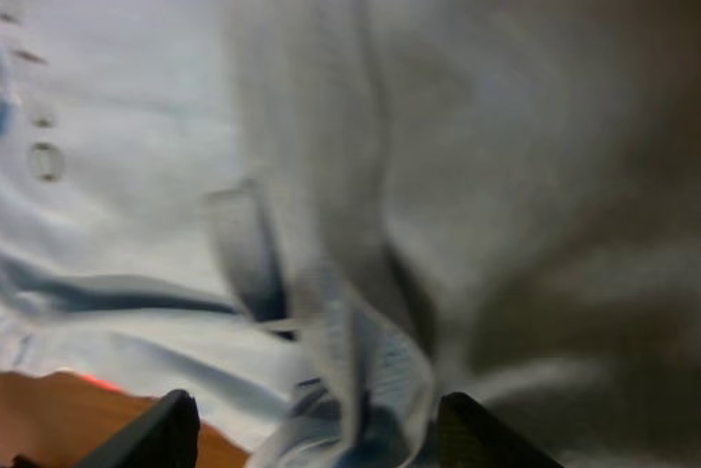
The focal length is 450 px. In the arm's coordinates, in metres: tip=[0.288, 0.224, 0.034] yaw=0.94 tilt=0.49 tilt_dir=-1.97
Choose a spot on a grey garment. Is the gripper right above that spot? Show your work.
Grey garment: pixel (513, 145)
Spot straight below the gripper: (367, 334)
Error right in the picture ≈ 0.023 m
Error up in the picture ≈ 0.048 m
Picture right, in the arm's axes = (cos(yaw), sin(yaw)) = (cos(0.94), sin(0.94)) = (0.590, 0.808)
Picture up, in the arm's axes = (-sin(yaw), cos(yaw)) = (-0.808, 0.590)
Move = error right × picture right + error up × picture up = 0.023 × (0.590, 0.808) + 0.048 × (-0.808, 0.590) = (-0.025, 0.047) m
New position = tip + move = (0.288, 0.224) + (-0.025, 0.047) = (0.263, 0.271) m
Length of the move = √((-0.025)² + 0.047²) = 0.053 m
Lined up (within 0.02 m)? 0.053 ≥ 0.02, so no
